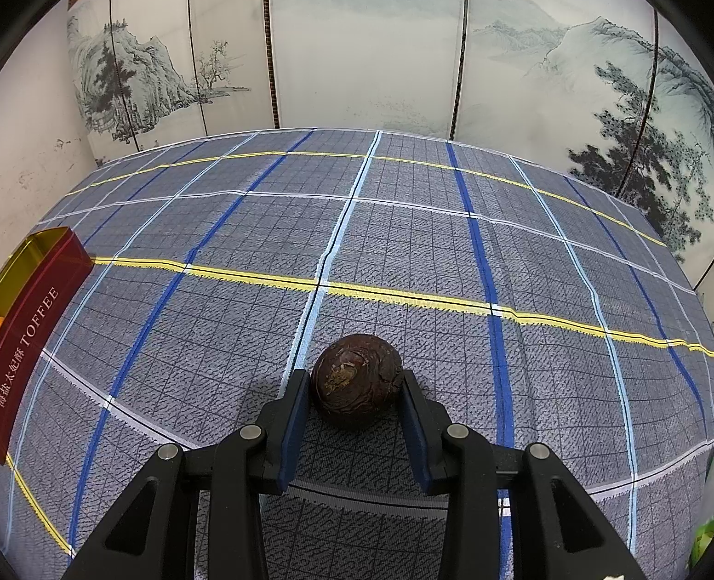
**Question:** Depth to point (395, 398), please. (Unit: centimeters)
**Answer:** Approx. 10.1 cm

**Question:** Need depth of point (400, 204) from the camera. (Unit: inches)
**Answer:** Approx. 9.1 in

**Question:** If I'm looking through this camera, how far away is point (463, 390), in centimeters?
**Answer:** Approx. 12.2 cm

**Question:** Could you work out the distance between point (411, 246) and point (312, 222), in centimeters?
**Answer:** Approx. 7.7 cm

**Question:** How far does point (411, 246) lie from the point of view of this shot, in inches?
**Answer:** Approx. 7.6 in

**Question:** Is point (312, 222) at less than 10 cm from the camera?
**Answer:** No

